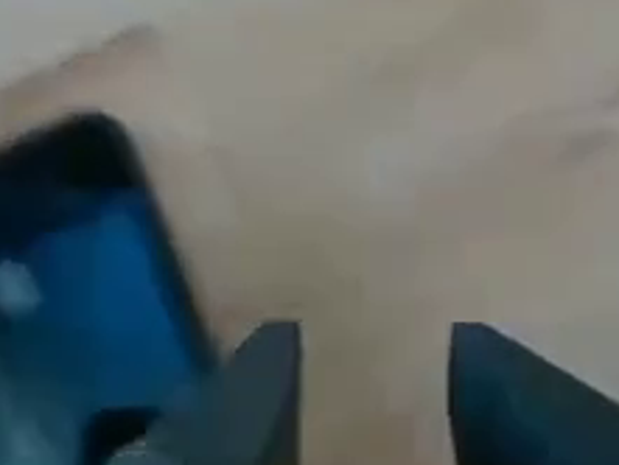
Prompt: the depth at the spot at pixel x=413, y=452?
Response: roughly 183 mm

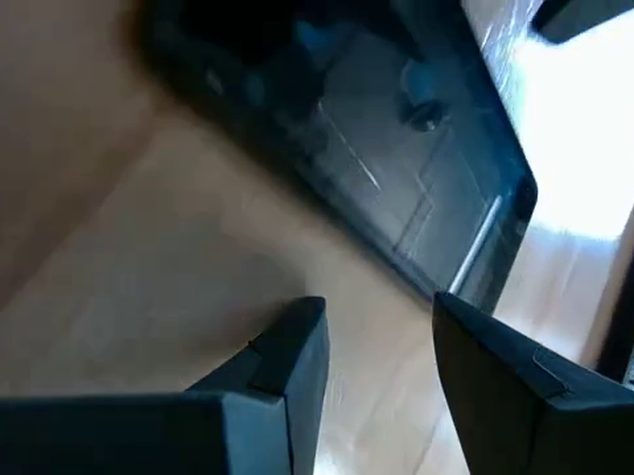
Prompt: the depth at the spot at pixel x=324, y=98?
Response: roughly 100 mm

